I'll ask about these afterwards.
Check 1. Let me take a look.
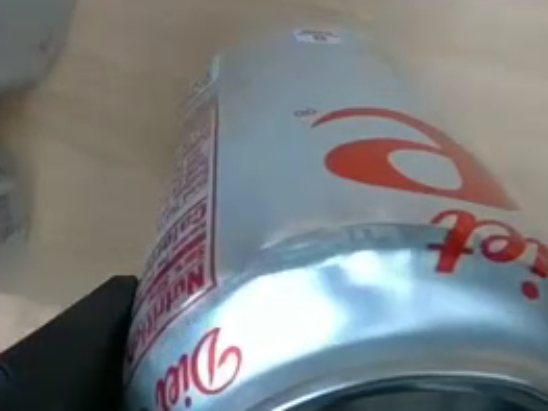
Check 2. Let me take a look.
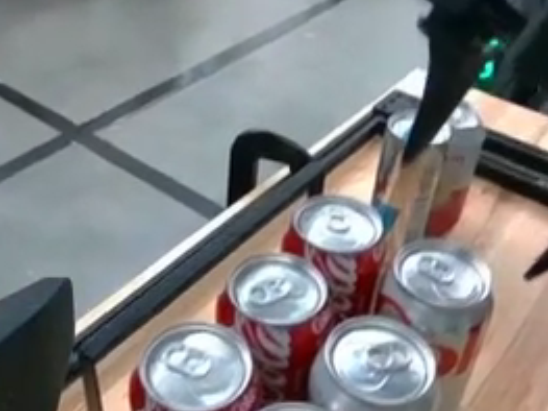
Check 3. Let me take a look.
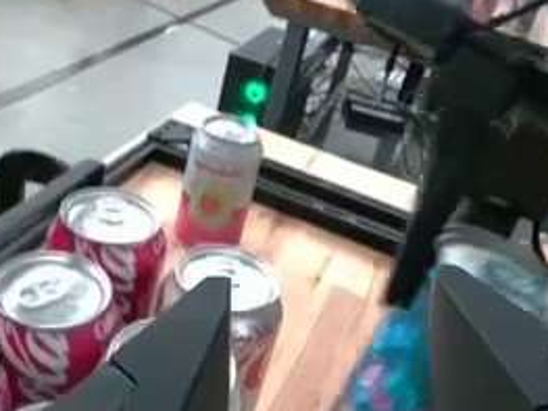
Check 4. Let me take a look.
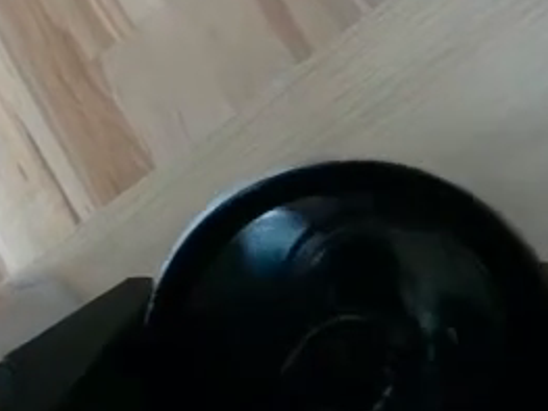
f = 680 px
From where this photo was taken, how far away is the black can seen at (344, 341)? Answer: 8.9 cm
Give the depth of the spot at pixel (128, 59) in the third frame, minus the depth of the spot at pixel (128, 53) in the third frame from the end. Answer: 55.7 cm
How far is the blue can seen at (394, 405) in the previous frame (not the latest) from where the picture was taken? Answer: 24.2 cm
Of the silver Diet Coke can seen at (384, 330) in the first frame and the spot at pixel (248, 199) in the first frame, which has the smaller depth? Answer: the silver Diet Coke can seen at (384, 330) in the first frame
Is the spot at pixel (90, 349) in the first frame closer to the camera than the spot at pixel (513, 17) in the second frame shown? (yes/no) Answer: yes
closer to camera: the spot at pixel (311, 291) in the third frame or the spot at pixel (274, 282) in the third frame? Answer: the spot at pixel (274, 282) in the third frame
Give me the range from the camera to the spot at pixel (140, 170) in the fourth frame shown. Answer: 30.0 cm
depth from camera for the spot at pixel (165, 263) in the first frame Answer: 9.0 cm
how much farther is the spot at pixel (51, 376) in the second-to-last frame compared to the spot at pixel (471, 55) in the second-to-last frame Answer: 8.3 cm
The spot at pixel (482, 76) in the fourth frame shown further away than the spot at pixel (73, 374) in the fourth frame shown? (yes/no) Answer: yes
